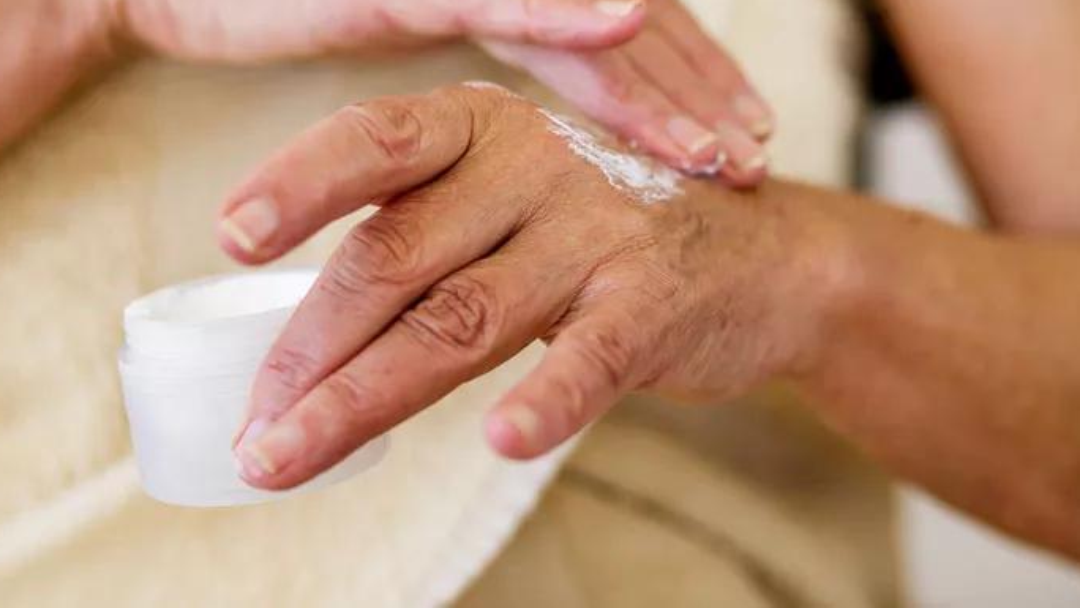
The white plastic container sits 44.6 cm from the camera.
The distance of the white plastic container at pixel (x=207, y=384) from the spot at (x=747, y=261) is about 17.2 cm.
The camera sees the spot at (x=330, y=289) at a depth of 44.0 cm.
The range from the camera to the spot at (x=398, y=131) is 45.6 cm.
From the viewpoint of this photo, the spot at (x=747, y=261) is 55.1 cm away.
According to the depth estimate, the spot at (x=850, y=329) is 61.8 cm from the camera.
